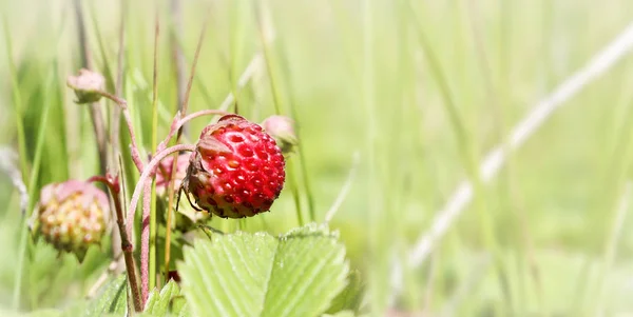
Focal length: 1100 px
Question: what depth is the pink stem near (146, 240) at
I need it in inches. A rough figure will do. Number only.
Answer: 5

